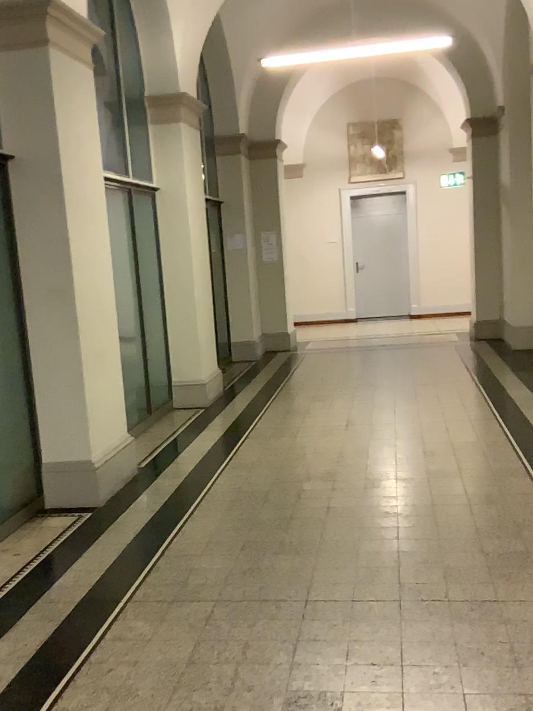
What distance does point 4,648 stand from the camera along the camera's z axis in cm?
362

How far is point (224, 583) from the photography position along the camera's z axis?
4215 mm

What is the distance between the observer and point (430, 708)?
294 centimetres

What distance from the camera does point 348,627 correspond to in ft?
11.9

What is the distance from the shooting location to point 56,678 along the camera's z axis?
10.9 feet

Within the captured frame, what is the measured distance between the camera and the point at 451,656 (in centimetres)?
329
